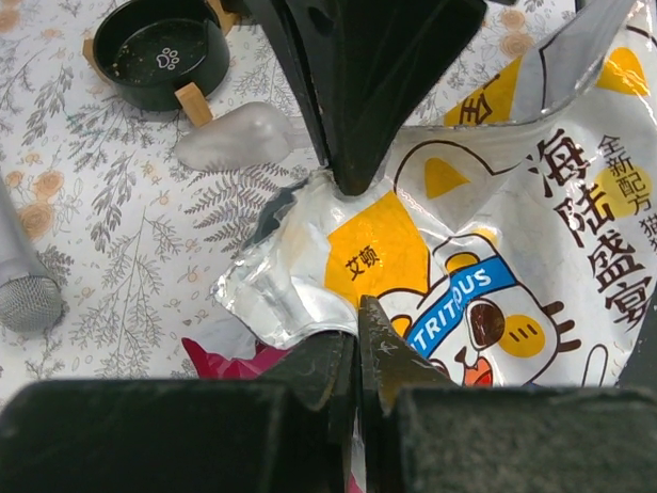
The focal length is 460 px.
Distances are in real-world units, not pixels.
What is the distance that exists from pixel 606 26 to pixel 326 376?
19.3 cm

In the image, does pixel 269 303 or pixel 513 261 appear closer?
pixel 269 303

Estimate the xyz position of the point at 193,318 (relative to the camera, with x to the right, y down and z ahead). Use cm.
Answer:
(-11.6, 6.2, 40.6)

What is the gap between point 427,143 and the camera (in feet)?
0.61

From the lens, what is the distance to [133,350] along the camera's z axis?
15.79 inches

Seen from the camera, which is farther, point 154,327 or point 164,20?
point 164,20

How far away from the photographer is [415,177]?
192 mm

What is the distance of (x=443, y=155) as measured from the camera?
0.19 meters

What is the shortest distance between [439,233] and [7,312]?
0.36 metres

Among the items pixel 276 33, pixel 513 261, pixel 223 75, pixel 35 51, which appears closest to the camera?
pixel 276 33

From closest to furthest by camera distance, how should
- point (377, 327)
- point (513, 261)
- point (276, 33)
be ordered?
point (377, 327)
point (276, 33)
point (513, 261)

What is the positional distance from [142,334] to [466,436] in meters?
0.42

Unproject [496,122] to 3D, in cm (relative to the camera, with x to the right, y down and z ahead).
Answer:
(7.5, -5.5, 19.9)

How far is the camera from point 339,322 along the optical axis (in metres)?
0.12

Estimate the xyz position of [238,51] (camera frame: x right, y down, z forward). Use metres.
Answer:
(-0.100, -0.219, 0.524)

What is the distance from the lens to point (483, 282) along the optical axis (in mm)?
209

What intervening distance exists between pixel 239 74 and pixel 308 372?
1.591 ft

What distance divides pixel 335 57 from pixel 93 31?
21.87 inches

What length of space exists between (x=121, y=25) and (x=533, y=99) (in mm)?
465

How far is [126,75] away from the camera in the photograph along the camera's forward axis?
49.2 cm

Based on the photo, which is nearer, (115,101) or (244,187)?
(244,187)

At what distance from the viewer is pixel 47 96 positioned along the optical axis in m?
0.53

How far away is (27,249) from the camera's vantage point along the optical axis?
42.1 cm
